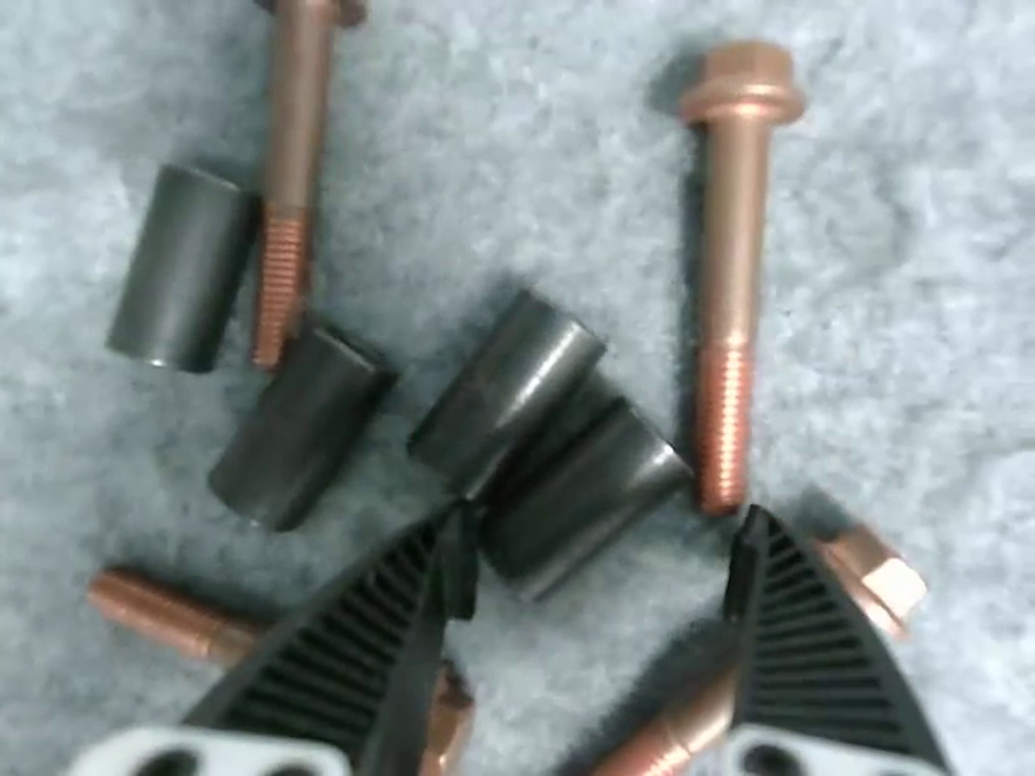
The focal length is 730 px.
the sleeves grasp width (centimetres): 1.7
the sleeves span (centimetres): 3.2
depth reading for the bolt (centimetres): 12.5
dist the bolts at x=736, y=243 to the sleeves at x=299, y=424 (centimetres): 7.5
